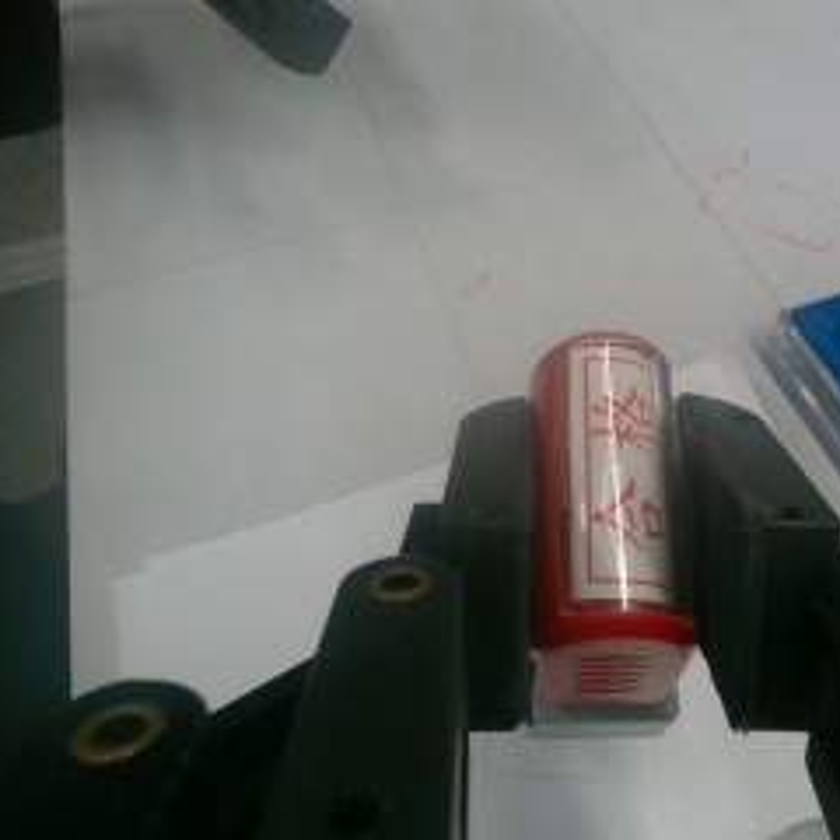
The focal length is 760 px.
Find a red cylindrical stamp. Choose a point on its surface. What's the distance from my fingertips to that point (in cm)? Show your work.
Where the fingertips would meet: pixel (597, 477), depth ≈ 11.2 cm
Red cylindrical stamp: pixel (614, 621), depth ≈ 8.1 cm
Ahead = object depth - fingertip depth = 8.1 - 11.2 = -3.1 cm
Right of the fingertips ≈ -0.1 cm
Down from the fingertips ≈ 1.3 cm
Distance = √(ahead² + right² + down²) = √((-3.1)² + (-0.1)² + 1.3²) = 3.4 cm
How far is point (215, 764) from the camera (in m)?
0.062
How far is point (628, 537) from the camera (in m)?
0.086
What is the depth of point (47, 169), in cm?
137.7
